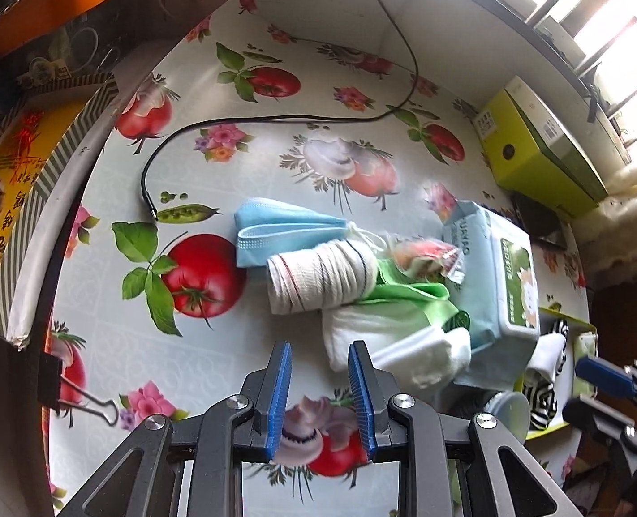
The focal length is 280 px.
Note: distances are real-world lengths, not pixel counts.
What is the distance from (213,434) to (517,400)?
9.36 inches

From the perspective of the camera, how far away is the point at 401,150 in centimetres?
30.3

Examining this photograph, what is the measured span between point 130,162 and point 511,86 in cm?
52.3

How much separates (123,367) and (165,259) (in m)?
0.09

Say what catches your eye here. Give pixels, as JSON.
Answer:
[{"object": "white sock", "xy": [389, 339]}]

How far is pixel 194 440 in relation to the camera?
0.06 metres

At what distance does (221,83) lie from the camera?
26.4 cm

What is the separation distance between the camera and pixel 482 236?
215mm

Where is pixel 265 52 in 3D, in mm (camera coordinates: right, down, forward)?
(-73, -294, 305)

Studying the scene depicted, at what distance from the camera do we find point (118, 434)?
13.9 centimetres

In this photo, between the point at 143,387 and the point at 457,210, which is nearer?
the point at 143,387

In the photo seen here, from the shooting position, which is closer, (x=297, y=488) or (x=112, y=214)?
(x=297, y=488)

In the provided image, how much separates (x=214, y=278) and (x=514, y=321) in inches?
9.68

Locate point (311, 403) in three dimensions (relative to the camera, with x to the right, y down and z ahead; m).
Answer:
(-0.005, 0.110, 0.188)

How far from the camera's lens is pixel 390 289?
197 millimetres

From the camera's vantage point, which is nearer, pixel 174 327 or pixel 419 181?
pixel 174 327

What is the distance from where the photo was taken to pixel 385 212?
262 millimetres

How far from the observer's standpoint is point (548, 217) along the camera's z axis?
0.36 metres
